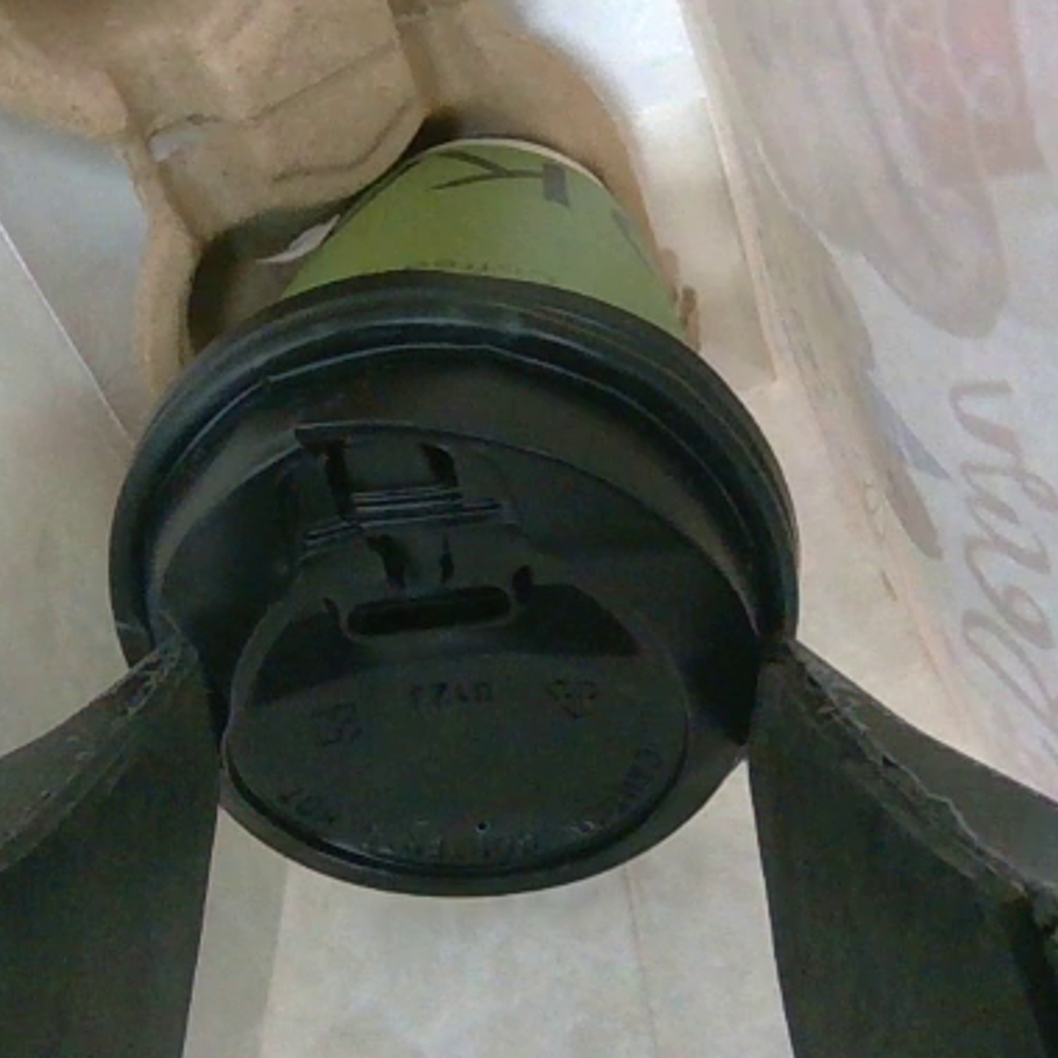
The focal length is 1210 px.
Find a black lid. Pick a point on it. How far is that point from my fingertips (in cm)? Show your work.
Where the fingertips would meet: pixel (488, 660), depth ≈ 15.0 cm
Black lid: pixel (452, 527), depth ≈ 12.9 cm
Ahead = object depth - fingertip depth = 12.9 - 15.0 = -2.1 cm
Right of the fingertips ≈ -0.4 cm
Down from the fingertips ≈ -1.6 cm
Straight-line distance = √(ahead² + right² + down²) = √((-2.1)² + (-0.4)² + (-1.6)²) = 2.7 cm
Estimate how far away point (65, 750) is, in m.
0.103
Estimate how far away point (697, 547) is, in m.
0.130
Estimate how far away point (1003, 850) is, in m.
0.081
